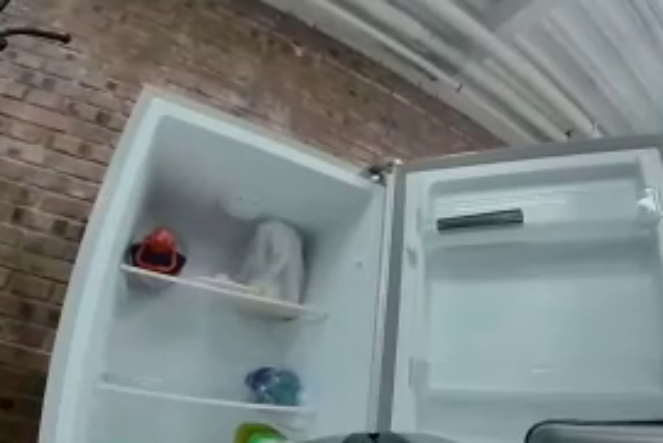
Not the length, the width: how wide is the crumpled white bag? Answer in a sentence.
The real-world width of the crumpled white bag is close to 0.144 m.
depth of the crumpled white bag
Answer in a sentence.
The scene depth at the crumpled white bag is 0.830 m.
